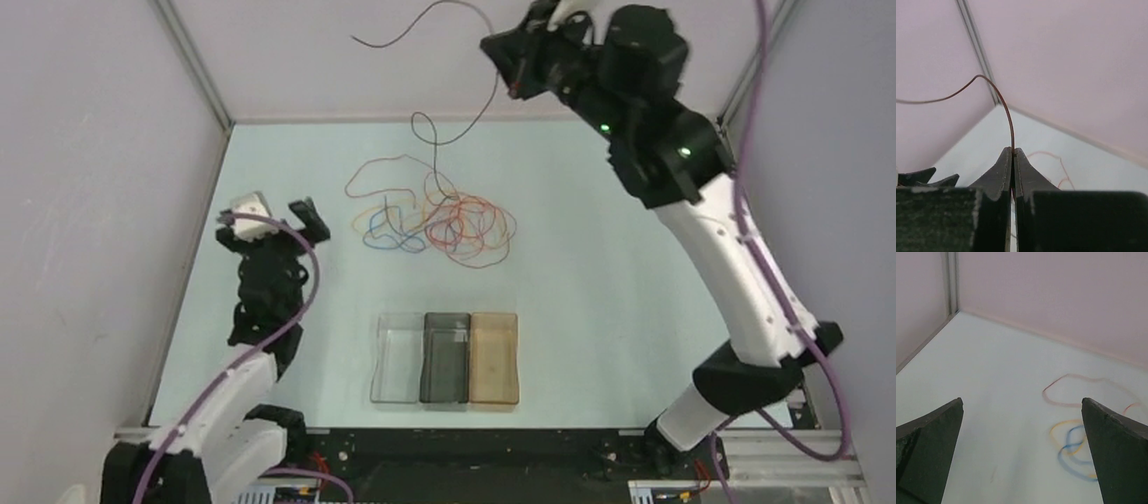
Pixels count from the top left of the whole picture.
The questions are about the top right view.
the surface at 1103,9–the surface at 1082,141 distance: 42.3 cm
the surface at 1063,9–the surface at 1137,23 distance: 16.8 cm
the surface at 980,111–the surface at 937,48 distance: 34.8 cm
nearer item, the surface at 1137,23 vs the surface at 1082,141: The surface at 1137,23
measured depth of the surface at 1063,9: 48.8 cm
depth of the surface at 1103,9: 43.4 cm
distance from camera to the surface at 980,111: 95.5 cm
